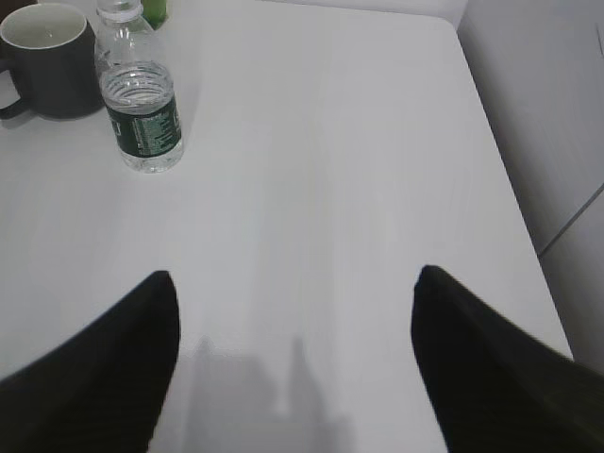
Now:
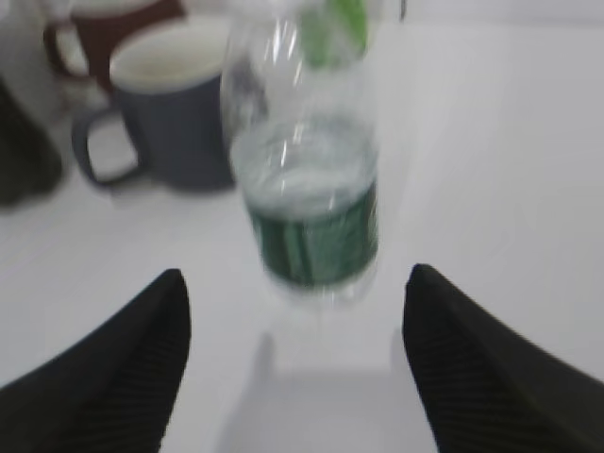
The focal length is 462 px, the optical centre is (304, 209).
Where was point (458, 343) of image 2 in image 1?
on the gripper
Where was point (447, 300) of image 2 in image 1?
on the gripper
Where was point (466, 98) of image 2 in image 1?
[231, 95]
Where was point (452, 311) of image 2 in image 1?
on the gripper
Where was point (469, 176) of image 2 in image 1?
[231, 141]
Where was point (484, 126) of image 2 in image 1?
[240, 113]
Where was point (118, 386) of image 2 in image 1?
on the gripper
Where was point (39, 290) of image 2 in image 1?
out of view
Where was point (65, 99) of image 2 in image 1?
out of view
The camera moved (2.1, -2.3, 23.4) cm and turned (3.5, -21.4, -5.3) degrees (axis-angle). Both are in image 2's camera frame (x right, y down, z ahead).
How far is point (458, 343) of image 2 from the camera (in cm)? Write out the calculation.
In image 1: it moves with the camera, so can't triangulate
Depth ≈ 8.9 cm
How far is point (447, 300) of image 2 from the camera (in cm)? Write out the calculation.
In image 1: it moves with the camera, so can't triangulate
Depth ≈ 10.0 cm
